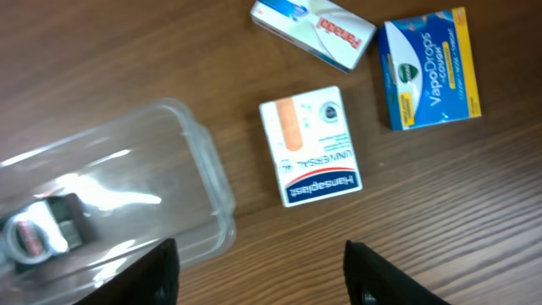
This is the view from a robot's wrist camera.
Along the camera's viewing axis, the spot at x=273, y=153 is 0.275 metres out.
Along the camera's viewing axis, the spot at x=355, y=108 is 0.307 metres out.
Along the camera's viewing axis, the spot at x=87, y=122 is 0.317 metres out.
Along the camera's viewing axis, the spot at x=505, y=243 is 0.306 metres out.
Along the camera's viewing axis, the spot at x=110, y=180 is 0.317 metres out.
